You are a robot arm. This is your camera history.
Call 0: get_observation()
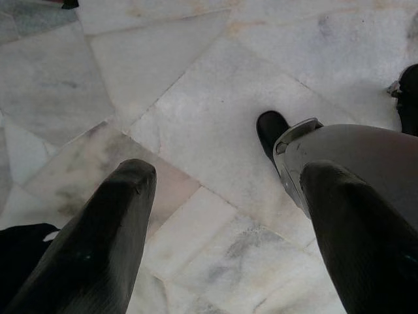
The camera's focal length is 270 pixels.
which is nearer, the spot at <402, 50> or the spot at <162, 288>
The spot at <402, 50>.
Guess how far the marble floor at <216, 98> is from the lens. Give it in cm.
Close to 60.8 centimeters.
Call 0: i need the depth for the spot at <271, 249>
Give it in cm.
Roughly 66.5 centimeters from the viewpoint.
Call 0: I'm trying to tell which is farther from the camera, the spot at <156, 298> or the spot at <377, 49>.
The spot at <156, 298> sits farther back.
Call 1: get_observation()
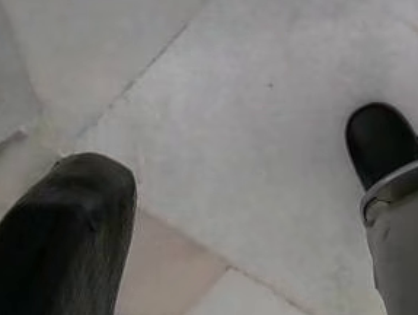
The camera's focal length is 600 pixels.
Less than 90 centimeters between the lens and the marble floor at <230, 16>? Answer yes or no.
Yes.
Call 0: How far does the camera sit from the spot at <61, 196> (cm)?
Close to 71.6 centimeters.
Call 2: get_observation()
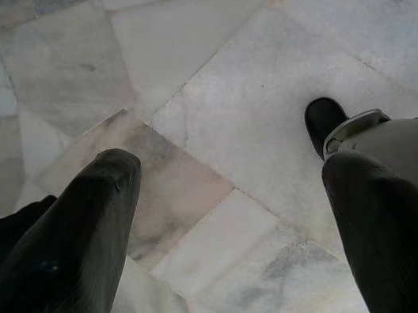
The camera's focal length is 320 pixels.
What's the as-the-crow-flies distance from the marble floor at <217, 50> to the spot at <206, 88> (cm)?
Roughly 7.5 centimeters.
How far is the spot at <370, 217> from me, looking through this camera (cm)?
Estimated at 7.4 centimeters.
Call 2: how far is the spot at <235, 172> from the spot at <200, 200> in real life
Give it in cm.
~10.1 centimeters
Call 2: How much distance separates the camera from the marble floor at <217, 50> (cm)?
60.7 centimeters from the camera.
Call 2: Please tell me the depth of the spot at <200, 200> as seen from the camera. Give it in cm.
Roughly 68.2 centimeters.
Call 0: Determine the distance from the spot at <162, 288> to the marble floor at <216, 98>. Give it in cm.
It's about 53.7 centimeters.
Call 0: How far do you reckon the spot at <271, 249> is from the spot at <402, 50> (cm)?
They're about 53.1 centimeters apart.
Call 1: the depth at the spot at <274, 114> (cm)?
The camera is 62.9 centimeters from the spot at <274, 114>.
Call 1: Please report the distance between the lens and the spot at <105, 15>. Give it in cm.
About 65.4 centimeters.
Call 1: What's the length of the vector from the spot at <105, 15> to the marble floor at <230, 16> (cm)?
My estimate is 13.9 centimeters.
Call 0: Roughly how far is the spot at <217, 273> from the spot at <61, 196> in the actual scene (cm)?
approx 47.4 centimeters
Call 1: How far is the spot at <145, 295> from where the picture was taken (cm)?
The depth is 70.3 centimeters.
